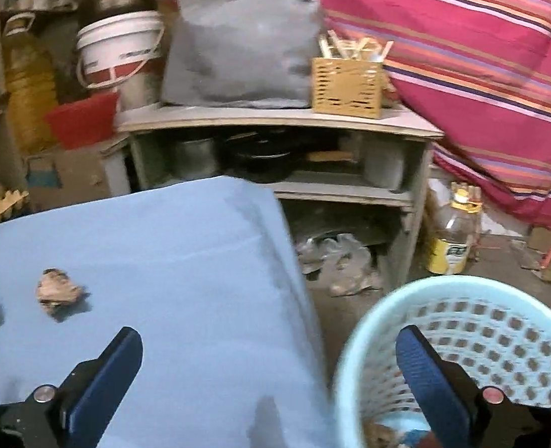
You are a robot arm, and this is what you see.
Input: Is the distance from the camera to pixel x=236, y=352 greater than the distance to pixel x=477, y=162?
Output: No
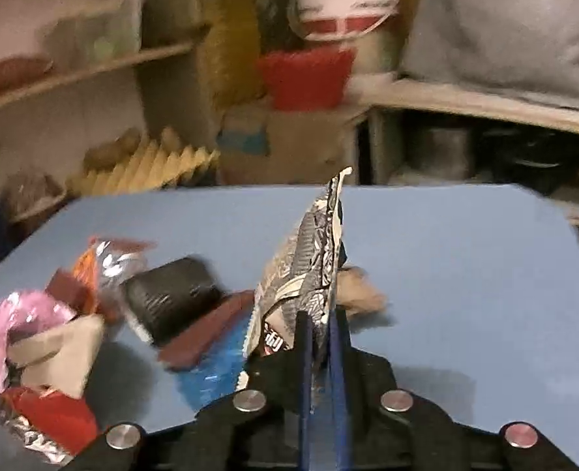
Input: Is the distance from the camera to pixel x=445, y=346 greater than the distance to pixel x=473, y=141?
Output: No
